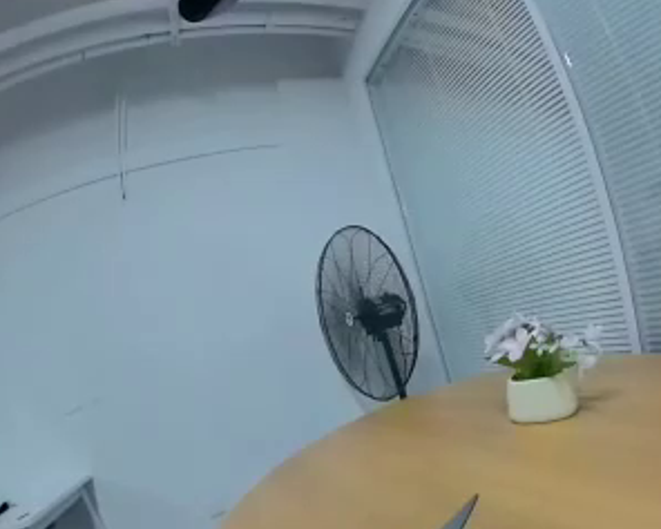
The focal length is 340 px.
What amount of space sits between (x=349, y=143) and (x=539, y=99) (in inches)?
52.41

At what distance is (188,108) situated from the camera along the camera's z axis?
2.04 m

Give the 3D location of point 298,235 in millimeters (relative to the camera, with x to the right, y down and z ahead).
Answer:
(-173, -154, 1922)

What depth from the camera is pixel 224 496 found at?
4.882 feet

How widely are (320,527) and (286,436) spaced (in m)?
1.38

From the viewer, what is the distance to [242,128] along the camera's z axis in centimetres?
206.0

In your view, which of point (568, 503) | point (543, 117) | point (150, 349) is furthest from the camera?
point (150, 349)

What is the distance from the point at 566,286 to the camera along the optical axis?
2.905 ft

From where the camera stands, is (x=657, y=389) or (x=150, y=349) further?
(x=150, y=349)

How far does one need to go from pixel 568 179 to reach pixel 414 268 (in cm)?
100.5

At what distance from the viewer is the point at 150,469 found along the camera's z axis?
147.3cm

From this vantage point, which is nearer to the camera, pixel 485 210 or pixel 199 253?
pixel 485 210

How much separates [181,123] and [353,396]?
1.78m

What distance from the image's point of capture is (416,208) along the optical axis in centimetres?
169.4

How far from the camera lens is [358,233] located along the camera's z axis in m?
1.58

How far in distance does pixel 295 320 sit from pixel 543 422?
1461mm

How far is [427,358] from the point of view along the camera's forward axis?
1.69 meters

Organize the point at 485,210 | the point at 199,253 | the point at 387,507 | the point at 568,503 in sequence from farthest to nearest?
the point at 199,253 → the point at 485,210 → the point at 387,507 → the point at 568,503

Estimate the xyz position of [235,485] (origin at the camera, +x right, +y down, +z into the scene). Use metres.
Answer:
(-0.546, 1.044, 1.512)

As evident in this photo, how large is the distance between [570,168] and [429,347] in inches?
45.14

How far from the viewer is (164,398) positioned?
158.5 centimetres

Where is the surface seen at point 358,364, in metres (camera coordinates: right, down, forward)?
(0.114, 0.453, 1.523)

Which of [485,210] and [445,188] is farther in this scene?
[445,188]
